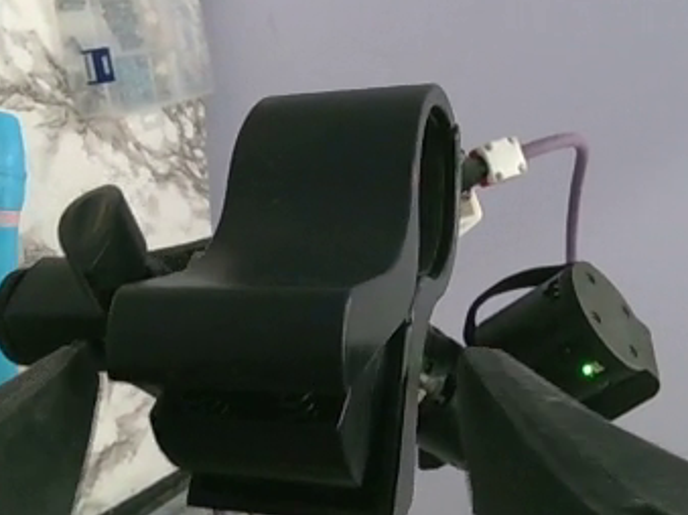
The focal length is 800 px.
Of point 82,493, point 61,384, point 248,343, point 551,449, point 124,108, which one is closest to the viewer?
point 551,449

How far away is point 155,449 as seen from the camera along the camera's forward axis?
0.716 metres

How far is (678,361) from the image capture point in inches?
31.82

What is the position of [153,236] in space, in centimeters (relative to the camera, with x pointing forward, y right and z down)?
(74.0, -17.9, -2.0)

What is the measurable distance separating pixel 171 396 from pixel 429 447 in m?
0.256

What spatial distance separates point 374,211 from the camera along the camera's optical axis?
0.170m

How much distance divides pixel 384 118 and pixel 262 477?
0.274 ft

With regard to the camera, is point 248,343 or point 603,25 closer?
point 248,343

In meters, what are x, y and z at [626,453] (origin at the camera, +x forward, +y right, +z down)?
(0.093, 0.033, 0.023)

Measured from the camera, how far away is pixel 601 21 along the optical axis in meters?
0.817

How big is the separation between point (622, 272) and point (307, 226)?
2.322ft

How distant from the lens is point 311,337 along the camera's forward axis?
0.463ft

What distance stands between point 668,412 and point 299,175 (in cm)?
73.8

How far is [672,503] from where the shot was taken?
0.247 ft

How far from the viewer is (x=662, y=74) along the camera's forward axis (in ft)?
2.637

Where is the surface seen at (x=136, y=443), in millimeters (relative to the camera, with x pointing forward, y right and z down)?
(687, -181, 162)

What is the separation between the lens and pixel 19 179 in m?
0.482

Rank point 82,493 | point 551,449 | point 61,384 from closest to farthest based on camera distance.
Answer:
point 551,449 < point 61,384 < point 82,493

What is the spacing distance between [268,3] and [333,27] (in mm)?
82

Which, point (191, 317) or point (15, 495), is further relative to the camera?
point (191, 317)

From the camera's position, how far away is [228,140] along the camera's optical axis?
902 millimetres

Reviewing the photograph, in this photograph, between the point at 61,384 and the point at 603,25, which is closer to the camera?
the point at 61,384
